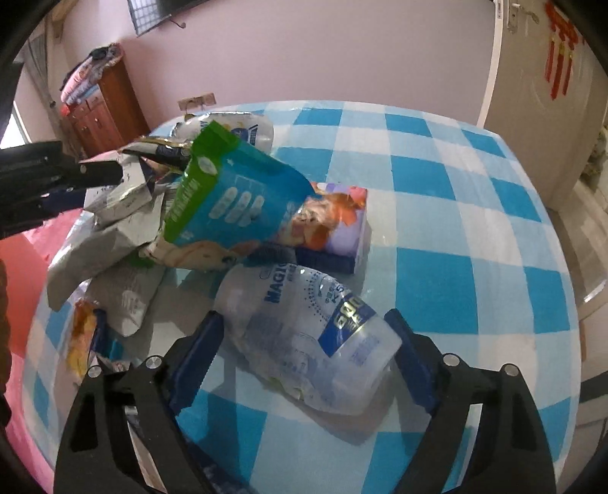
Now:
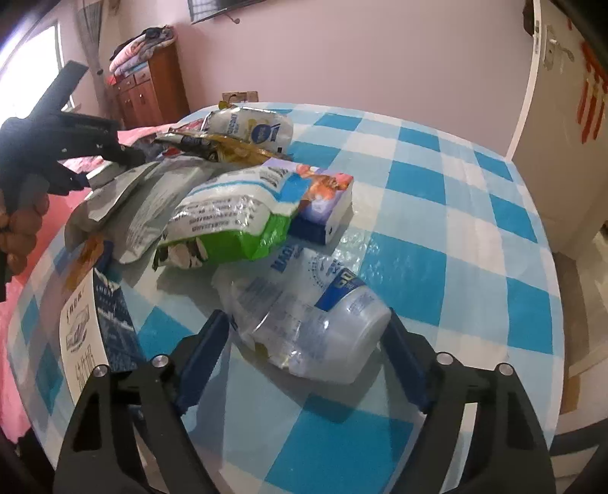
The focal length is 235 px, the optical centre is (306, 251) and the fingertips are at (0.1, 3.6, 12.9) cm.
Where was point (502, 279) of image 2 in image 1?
[520, 270]
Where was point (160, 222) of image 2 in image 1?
[153, 278]
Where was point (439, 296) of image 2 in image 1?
[472, 303]
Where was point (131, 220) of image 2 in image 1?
[119, 280]
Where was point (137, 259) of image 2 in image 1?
[138, 328]
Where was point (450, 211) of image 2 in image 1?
[461, 207]
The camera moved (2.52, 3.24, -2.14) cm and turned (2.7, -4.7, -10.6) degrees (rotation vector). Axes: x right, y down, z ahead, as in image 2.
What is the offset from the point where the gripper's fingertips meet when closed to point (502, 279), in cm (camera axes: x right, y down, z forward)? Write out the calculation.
Same point in image 1: (520, 270)
Lens distortion: too large to triangulate
Depth by eye ≈ 13.8 cm
Right of the camera ≈ 15.8 cm
Down from the camera ≈ 2.2 cm
From the fingertips = (right, down, depth) − fingertips = (15.8, 2.2, 13.8) − (0.1, 3.6, 12.9) = (15.7, -1.4, 0.9) cm
Between the fingers? no
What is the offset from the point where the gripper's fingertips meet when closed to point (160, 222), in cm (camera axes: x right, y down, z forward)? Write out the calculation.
Same point in image 1: (153, 278)
Lens distortion: too large to triangulate
Depth by eye ≈ 17.1 cm
Right of the camera ≈ -12.4 cm
Down from the camera ≈ -2.5 cm
From the fingertips = (right, down, depth) − fingertips = (-12.4, -2.5, 17.1) − (0.1, 3.6, 12.9) = (-12.5, -6.1, 4.2) cm
Between the fingers? no
